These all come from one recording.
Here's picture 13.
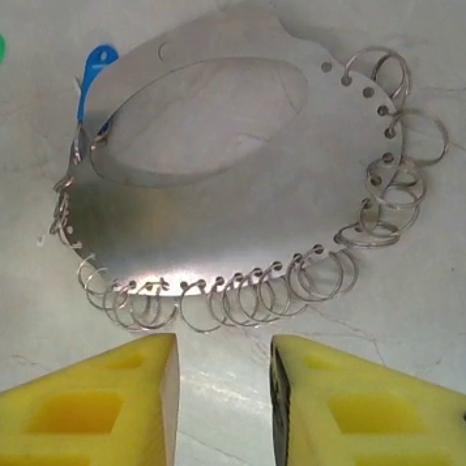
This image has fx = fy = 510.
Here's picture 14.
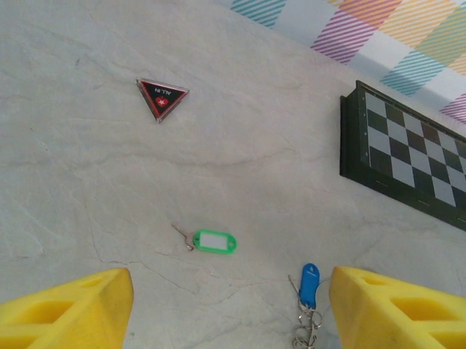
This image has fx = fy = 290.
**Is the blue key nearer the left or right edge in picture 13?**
left

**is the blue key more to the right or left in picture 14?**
right

